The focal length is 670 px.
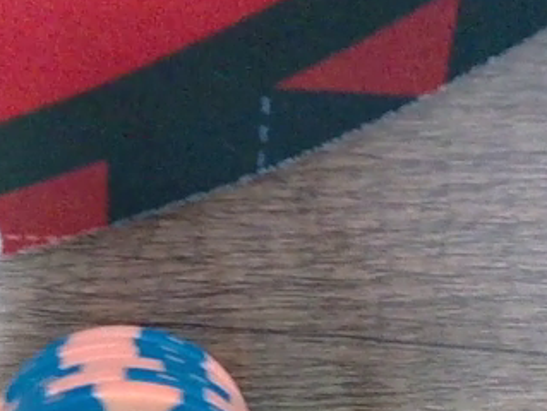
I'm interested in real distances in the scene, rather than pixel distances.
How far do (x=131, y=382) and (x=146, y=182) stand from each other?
1.02 inches

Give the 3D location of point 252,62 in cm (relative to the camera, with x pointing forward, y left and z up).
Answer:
(8.6, 0.3, 1.8)

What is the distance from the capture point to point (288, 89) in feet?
0.29

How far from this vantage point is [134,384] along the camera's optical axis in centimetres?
7.9

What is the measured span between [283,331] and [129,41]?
4.6cm

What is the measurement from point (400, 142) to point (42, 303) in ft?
0.18

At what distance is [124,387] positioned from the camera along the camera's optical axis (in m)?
0.08

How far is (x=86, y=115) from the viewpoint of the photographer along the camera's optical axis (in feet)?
0.28

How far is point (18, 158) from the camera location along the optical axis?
0.08 m

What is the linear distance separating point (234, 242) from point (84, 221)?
2.1 cm

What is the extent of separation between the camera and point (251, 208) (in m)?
0.09

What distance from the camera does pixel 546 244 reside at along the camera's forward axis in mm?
101

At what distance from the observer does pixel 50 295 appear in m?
0.09

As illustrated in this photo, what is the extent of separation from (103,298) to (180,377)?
1.8 cm

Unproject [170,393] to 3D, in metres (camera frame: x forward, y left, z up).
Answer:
(0.079, 0.012, -0.023)

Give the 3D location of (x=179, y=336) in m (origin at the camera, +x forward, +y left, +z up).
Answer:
(0.096, 0.014, -0.019)

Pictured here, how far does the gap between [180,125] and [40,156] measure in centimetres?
1.8

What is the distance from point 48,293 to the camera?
3.59 inches
